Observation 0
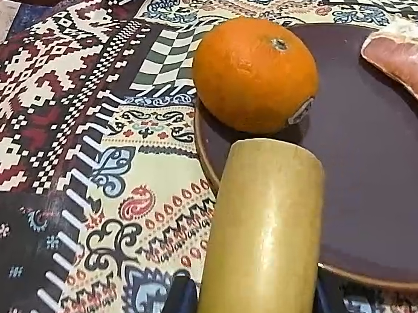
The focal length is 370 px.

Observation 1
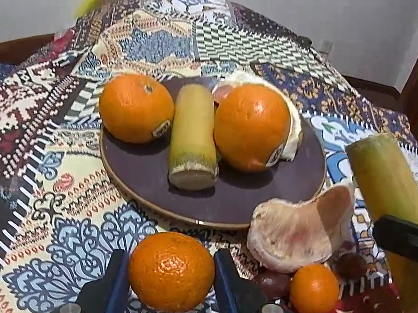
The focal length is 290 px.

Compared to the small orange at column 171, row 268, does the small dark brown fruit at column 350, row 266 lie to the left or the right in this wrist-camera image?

Right

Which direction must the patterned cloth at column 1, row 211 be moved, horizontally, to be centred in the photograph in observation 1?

Right

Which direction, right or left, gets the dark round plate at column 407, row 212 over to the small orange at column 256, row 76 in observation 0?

Left

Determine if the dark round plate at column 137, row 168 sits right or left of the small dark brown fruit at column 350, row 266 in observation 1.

Left

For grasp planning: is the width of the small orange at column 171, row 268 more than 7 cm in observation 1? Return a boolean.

False

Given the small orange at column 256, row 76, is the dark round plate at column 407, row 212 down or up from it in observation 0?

Down

